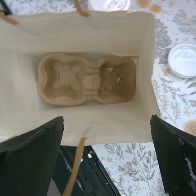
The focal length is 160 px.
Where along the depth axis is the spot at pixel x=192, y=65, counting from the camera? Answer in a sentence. From where the picture was taken, the spot at pixel x=192, y=65 is about 37.8 centimetres away.
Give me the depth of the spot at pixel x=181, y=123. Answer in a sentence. The spot at pixel x=181, y=123 has a depth from the camera of 37.6 centimetres.
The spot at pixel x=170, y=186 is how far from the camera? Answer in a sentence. Seen from the camera, the spot at pixel x=170, y=186 lies at a depth of 10.0 centimetres.
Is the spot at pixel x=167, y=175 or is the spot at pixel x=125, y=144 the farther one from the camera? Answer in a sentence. Comparing the spot at pixel x=125, y=144 and the spot at pixel x=167, y=175, the more distant object is the spot at pixel x=125, y=144.
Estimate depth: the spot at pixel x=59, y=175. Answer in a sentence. From where the picture was taken, the spot at pixel x=59, y=175 is about 41.3 centimetres away.
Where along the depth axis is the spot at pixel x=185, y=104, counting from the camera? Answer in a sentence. The spot at pixel x=185, y=104 appears at a camera distance of 38.0 centimetres.
